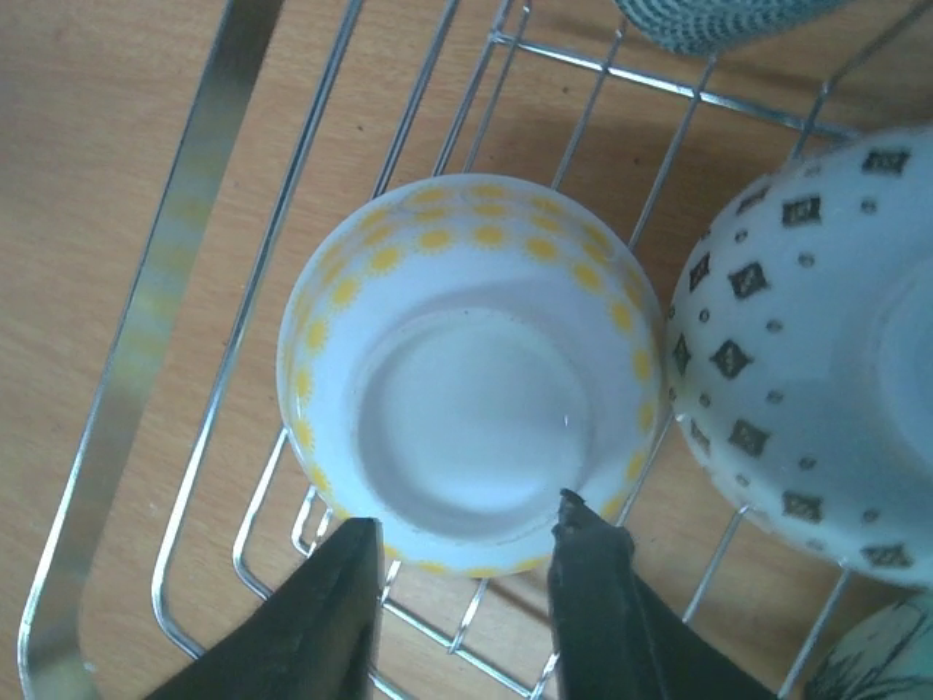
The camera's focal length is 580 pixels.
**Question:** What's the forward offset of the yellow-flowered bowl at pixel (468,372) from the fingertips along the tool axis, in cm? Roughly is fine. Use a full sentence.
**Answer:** Counting only the direction the gripper points, the yellow-flowered bowl at pixel (468,372) is ahead of the jaw tips by 4 cm.

